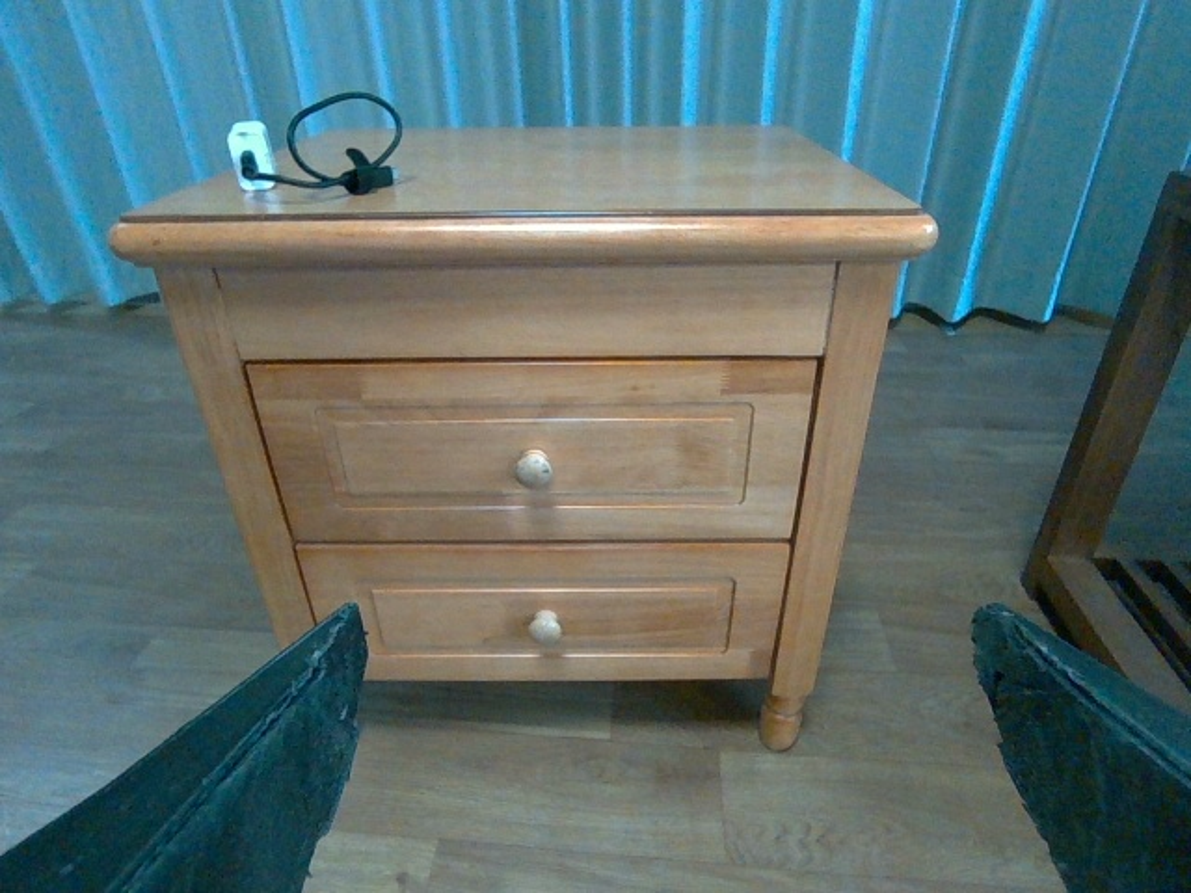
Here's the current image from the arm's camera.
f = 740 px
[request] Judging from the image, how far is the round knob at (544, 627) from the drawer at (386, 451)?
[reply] 0.186 metres
